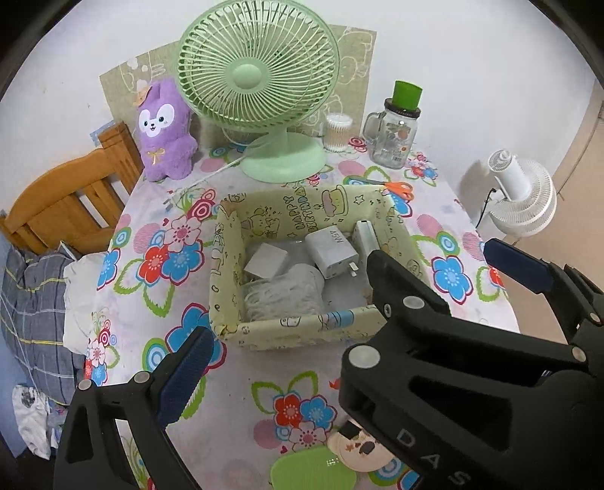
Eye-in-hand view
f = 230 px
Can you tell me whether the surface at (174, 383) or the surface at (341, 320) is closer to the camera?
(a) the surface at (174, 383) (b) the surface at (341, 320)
(a) the surface at (174, 383)

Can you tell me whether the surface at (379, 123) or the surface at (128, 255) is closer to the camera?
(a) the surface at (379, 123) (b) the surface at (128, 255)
(b) the surface at (128, 255)

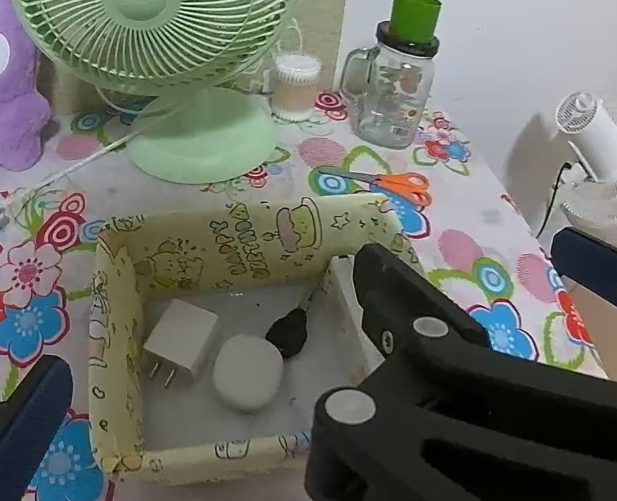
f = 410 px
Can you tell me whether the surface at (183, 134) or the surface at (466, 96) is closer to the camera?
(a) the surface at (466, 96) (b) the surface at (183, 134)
(b) the surface at (183, 134)

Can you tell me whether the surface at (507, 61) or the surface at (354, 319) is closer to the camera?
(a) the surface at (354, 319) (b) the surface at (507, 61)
(a) the surface at (354, 319)

